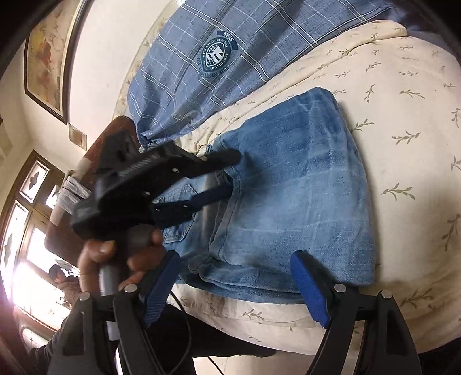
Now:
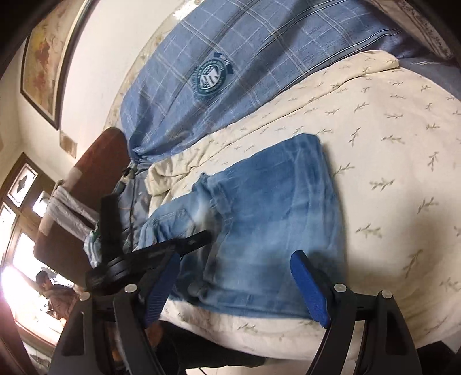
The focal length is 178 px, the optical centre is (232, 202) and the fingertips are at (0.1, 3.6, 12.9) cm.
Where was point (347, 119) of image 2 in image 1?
[360, 78]
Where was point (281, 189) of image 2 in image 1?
[297, 142]
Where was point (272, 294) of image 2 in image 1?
[285, 270]
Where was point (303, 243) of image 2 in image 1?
[326, 202]
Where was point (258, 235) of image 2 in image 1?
[273, 197]
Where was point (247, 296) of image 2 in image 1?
[255, 273]
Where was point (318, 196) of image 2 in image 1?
[340, 145]
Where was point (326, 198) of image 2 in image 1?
[349, 149]
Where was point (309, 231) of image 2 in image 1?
[333, 187]
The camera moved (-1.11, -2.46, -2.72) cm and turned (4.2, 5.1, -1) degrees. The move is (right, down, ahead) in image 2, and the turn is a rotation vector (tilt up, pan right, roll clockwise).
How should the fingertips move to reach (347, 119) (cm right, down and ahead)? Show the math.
Match in image 1: (360, 78)
Lens distortion: too large to triangulate
Depth ≈ 18.4 cm
Right of the camera ≈ 15.6 cm
Down from the camera ≈ -11.3 cm
Offset = (right, down, depth) − fingertips = (15.6, -11.3, 18.4) − (0.1, 3.6, 12.9) = (15.5, -14.9, 5.5) cm
Between the fingers? no
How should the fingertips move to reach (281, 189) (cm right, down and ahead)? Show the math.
Match in image 1: (297, 142)
Lens distortion: too large to triangulate
Depth ≈ 19.4 cm
Right of the camera ≈ 5.5 cm
Down from the camera ≈ -1.5 cm
Offset = (right, down, depth) − fingertips = (5.5, -1.5, 19.4) − (0.1, 3.6, 12.9) = (5.4, -5.1, 6.5) cm
Between the fingers? no
